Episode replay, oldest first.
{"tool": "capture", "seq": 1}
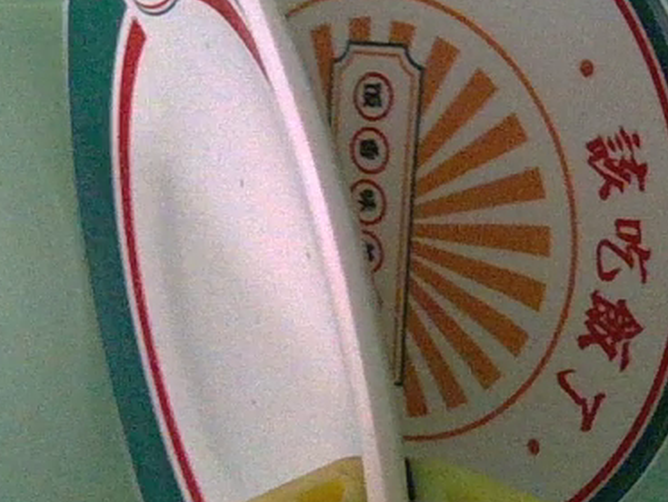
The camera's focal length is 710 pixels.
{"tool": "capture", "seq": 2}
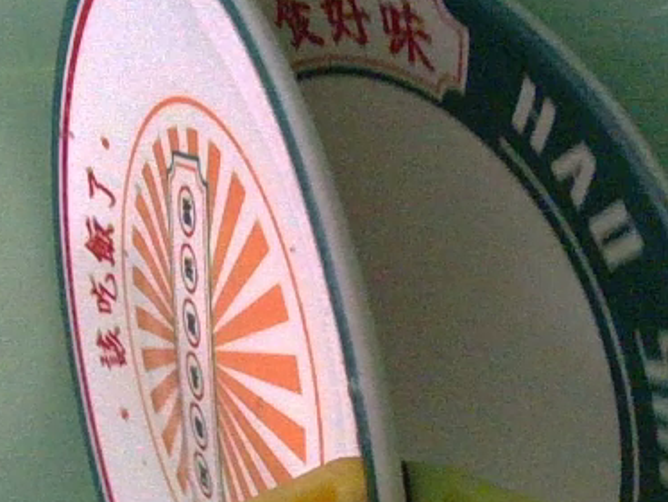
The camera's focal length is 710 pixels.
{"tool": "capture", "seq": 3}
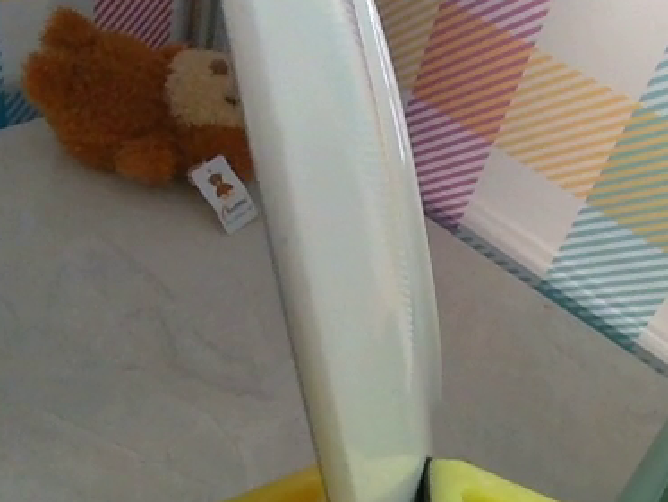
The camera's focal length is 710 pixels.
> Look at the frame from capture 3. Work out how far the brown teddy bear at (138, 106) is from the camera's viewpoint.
52.1 centimetres
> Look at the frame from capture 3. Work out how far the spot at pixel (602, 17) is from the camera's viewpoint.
46.6 centimetres
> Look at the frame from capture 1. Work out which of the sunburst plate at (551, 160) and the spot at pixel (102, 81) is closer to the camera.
the sunburst plate at (551, 160)
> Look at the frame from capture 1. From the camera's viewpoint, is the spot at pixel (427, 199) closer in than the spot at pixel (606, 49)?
no
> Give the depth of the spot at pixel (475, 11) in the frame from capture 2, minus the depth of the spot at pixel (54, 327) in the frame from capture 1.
-10.1 centimetres
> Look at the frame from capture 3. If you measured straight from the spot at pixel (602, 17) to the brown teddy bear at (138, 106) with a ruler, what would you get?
33.5 centimetres
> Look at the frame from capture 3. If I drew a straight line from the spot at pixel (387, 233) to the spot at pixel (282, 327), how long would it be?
40.2 centimetres
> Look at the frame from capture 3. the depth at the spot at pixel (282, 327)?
47.5 centimetres
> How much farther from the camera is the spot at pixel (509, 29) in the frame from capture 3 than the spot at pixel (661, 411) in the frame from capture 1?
38.1 centimetres
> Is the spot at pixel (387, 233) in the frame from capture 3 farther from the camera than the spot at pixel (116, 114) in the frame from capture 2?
no
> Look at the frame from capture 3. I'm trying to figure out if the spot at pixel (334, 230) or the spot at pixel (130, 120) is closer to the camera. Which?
the spot at pixel (334, 230)
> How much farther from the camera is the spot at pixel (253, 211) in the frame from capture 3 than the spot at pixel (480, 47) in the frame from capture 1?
40.8 centimetres
